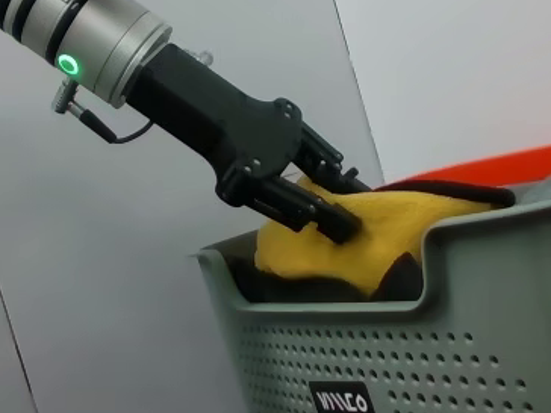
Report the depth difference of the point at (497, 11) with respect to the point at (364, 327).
25.3 cm.

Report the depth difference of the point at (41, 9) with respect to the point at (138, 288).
-31.8 cm.

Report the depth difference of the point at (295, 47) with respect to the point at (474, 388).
49.1 cm.

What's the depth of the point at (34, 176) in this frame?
78.9 cm.

